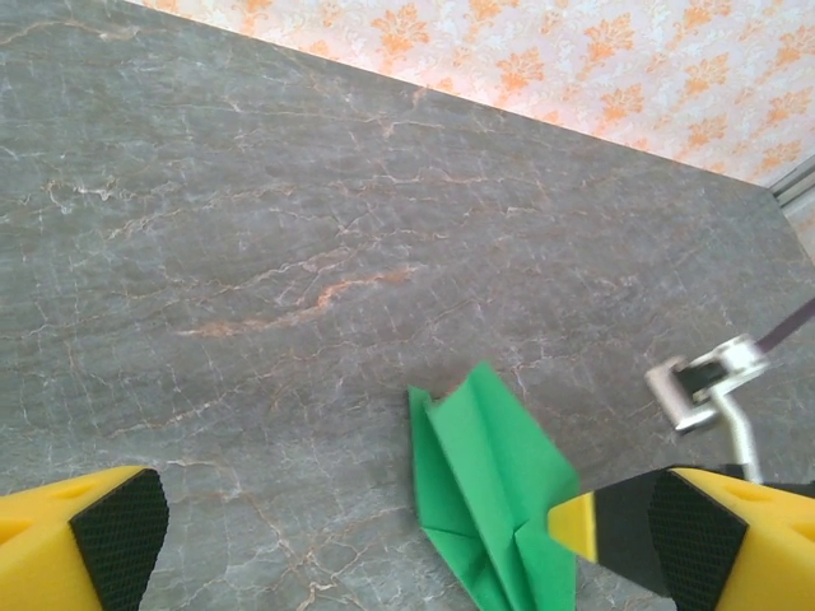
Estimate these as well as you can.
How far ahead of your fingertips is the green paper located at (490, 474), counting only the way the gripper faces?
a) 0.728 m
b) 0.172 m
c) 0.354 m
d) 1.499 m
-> b
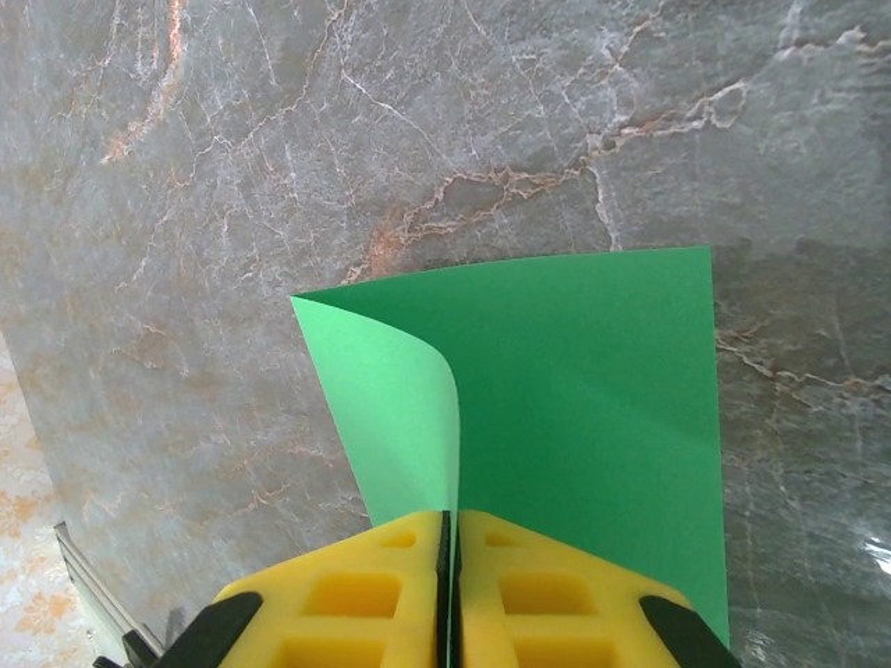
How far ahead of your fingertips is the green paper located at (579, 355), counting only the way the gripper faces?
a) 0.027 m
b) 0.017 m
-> a
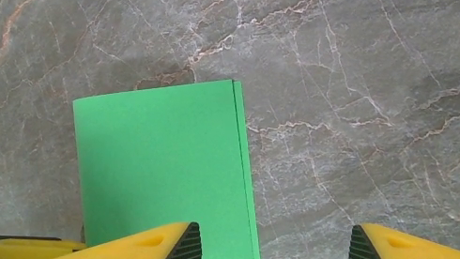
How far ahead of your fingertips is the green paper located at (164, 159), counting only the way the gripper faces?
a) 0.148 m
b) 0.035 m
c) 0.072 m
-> c
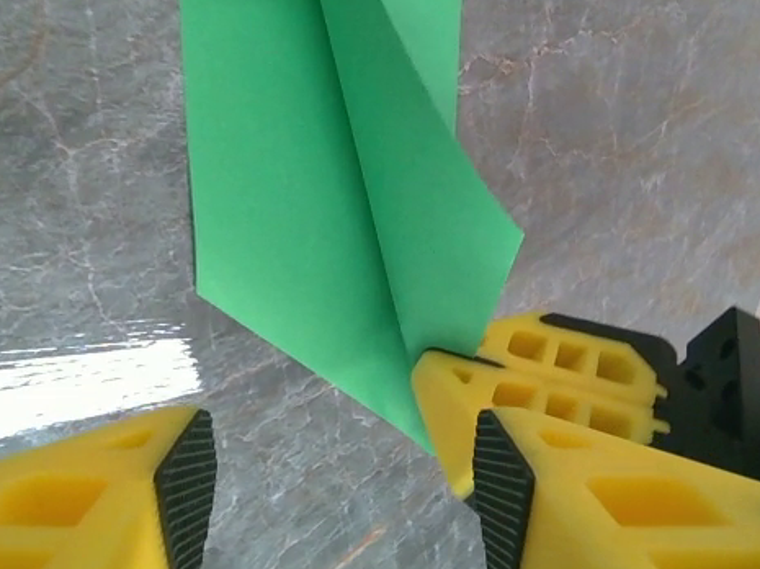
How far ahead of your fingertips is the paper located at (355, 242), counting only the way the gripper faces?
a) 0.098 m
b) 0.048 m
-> a
